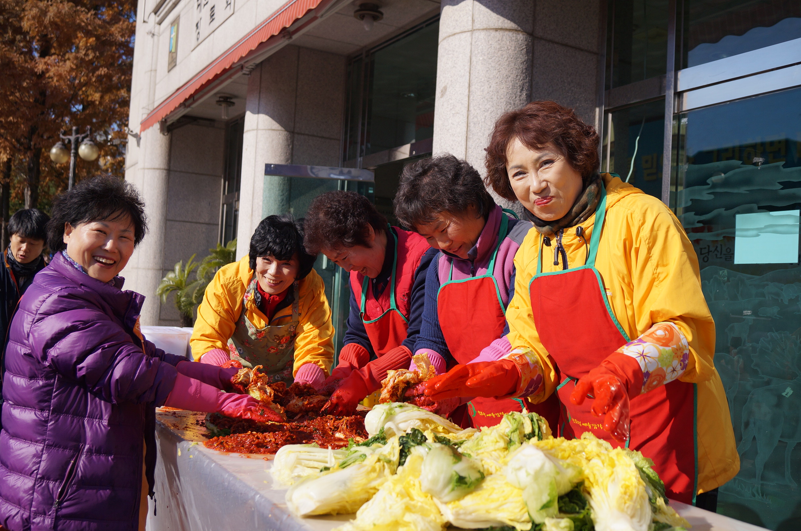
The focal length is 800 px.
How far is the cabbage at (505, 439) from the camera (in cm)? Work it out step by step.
Opposite edges: (475, 460), (539, 415)
Physical size ≈ 15.6 cm
Apparent size = √((539 - 475)² + (460 - 415)²) = 78 px
Depth = focal length · physical size / apparent size = 800 · 15.6 / 78 = 160.0 cm
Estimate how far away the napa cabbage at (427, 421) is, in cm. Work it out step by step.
Opposite edges: (365, 426), (476, 430)
Physical size ≈ 24.8 cm
Apparent size = √((476 - 365)² + (430 - 426)²) = 111 px
Depth = focal length · physical size / apparent size = 800 · 24.8 / 111 = 178.7 cm
